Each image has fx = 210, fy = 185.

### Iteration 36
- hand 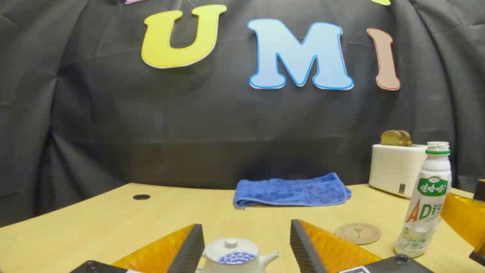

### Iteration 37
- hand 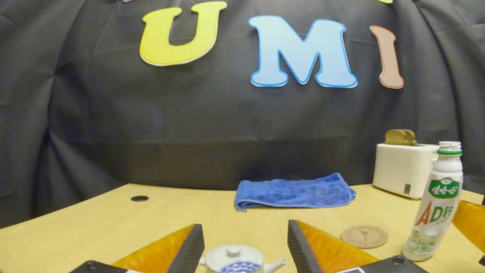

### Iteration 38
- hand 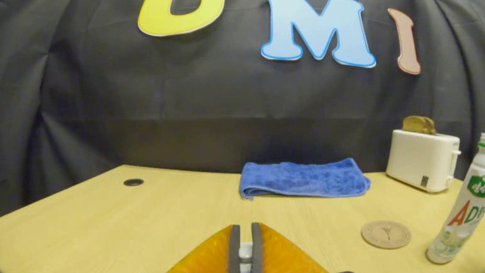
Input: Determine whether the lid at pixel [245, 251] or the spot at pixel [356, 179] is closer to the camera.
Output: The lid at pixel [245, 251].
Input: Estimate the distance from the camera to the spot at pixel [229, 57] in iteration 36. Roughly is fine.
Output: About 0.66 meters.
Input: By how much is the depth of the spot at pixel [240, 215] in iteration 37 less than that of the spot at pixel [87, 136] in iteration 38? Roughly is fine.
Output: 0.13 meters.
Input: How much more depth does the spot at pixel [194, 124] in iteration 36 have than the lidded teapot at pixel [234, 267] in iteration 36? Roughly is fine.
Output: About 0.49 meters.
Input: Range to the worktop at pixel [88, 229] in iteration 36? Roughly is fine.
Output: About 0.29 meters.
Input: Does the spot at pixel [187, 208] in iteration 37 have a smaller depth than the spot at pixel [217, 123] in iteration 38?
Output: Yes.
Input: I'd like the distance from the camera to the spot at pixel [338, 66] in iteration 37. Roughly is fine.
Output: About 0.60 meters.
